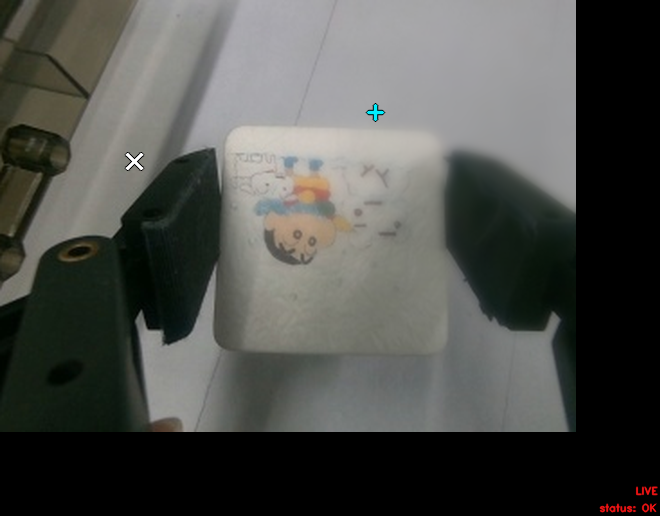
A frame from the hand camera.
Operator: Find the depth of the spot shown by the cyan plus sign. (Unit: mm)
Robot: 151
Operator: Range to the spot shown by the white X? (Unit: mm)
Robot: 150
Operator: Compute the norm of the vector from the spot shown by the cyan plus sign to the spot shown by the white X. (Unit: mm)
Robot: 94
